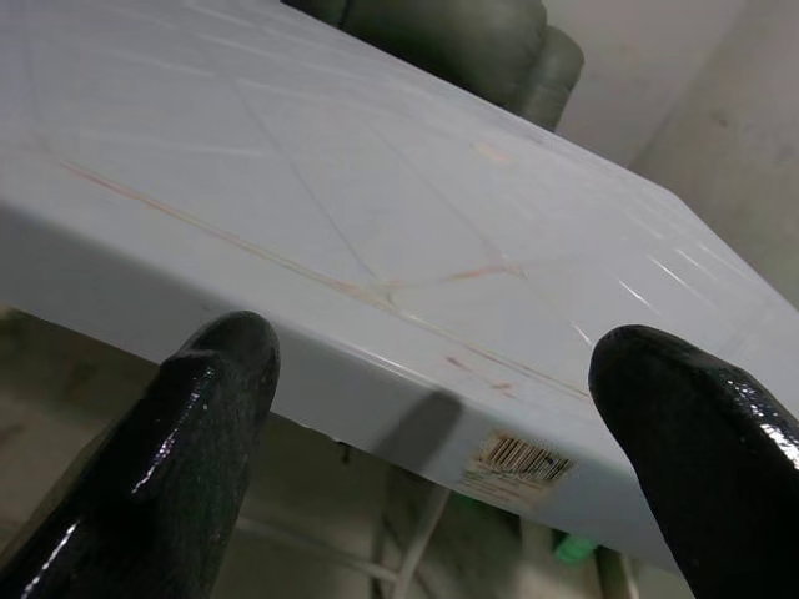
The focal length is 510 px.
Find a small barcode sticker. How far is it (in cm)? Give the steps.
Position in the image: (512, 473)
Edge pixels: (473, 456), (550, 490)
Apparent size = √((550 - 473)² + (490 - 456)²) = 84 px
Physical size ≈ 3.1 cm
Depth = focal length · physical size / apparent size = 510 · 3.1 / 84 = 18.8 cm
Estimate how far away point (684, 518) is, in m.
0.075
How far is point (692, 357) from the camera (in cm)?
7.8
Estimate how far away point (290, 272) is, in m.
0.179
